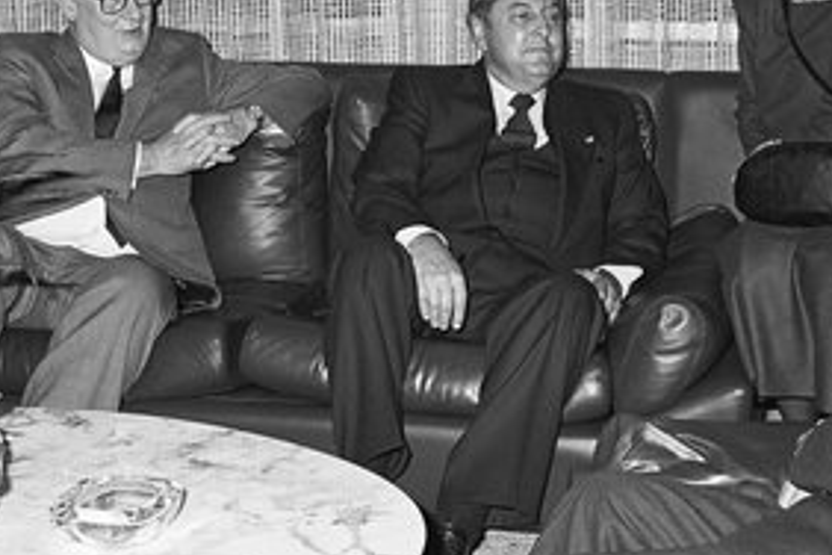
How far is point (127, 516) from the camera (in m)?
2.266
